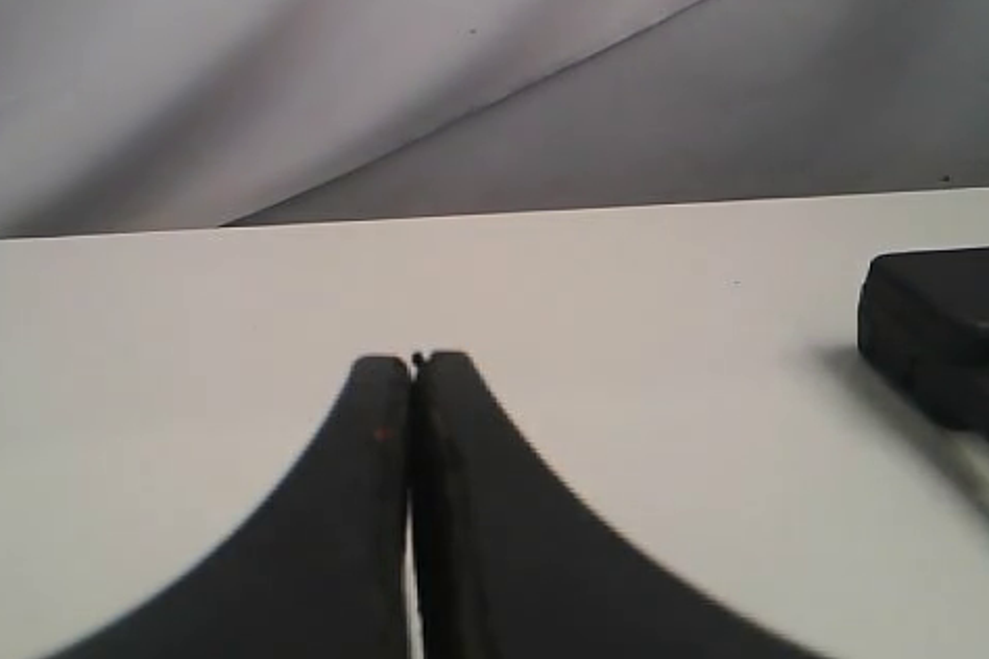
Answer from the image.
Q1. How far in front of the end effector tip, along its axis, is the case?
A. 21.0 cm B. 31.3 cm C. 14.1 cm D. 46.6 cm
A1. B

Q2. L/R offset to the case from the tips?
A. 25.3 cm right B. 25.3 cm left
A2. A

